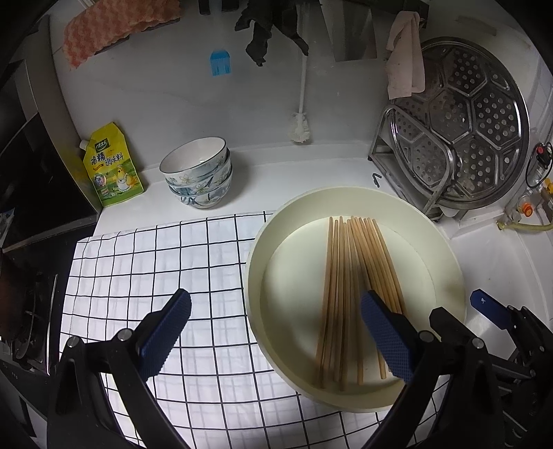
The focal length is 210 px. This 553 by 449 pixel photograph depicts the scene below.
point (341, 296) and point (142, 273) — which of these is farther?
point (142, 273)

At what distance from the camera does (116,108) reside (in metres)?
0.266

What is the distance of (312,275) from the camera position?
271 millimetres

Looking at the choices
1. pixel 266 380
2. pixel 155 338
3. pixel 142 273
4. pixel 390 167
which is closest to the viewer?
pixel 155 338

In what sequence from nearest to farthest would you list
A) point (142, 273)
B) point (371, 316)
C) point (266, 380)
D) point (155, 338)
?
point (155, 338)
point (371, 316)
point (266, 380)
point (142, 273)

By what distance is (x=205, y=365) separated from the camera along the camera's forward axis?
21.9 centimetres

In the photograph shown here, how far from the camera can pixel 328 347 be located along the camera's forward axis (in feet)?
0.706

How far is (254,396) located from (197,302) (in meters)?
0.149

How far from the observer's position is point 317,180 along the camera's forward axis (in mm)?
418

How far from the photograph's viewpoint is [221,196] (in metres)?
0.345

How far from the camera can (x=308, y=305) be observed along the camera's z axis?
0.249 metres

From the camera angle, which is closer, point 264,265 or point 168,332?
point 168,332

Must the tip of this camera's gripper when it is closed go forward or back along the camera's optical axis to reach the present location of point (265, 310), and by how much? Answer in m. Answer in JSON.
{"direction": "forward", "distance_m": 0.113}

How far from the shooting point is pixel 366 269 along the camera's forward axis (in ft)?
0.896

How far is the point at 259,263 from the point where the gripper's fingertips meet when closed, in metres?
0.120

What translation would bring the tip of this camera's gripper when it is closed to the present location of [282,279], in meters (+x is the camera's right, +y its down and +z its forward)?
(0.009, 0.027, 0.137)

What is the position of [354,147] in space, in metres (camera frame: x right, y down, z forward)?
(0.185, -0.197, 0.450)

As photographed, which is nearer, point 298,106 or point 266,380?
point 266,380

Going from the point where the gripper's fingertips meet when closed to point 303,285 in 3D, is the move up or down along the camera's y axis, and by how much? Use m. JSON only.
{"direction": "down", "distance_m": 0.034}

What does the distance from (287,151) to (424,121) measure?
295mm

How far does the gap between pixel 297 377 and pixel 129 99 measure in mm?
504

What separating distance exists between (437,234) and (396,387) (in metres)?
0.217

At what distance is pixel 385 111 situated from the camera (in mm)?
352

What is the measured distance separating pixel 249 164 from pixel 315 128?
0.163 meters

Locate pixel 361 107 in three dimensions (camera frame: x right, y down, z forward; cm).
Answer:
(18.4, -26.6, 37.3)

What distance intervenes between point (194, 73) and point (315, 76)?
21.6 cm

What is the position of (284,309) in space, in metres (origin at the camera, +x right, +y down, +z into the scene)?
(0.010, 0.095, 0.245)
